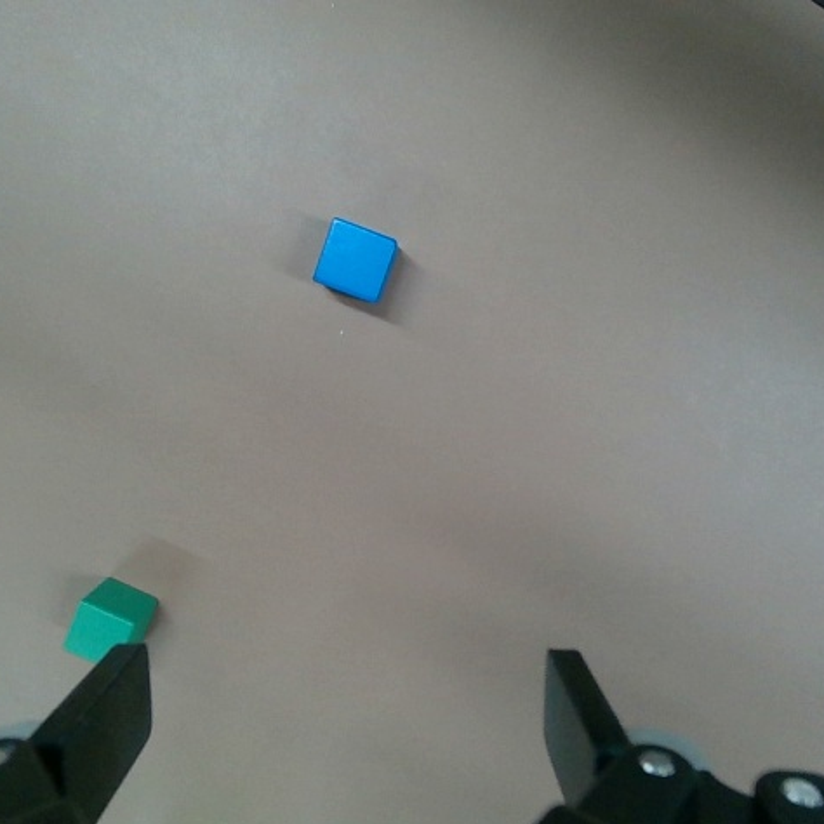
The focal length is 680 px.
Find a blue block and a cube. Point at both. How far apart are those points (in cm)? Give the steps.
Blue block: at (357, 256), depth ≈ 49.3 cm
Cube: at (113, 616), depth ≈ 53.2 cm
Gap in the image plane ≈ 33.9 cm
Depth gap = 53.2 - 49.3 = 3.9 cm
Distance = sqrt(gap in the image plane^2 + depth gap^2) = sqrt(33.9^2 + 3.9^2) = 34.1 cm
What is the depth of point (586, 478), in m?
0.56
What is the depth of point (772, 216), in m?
0.52
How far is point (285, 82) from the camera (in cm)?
51.9
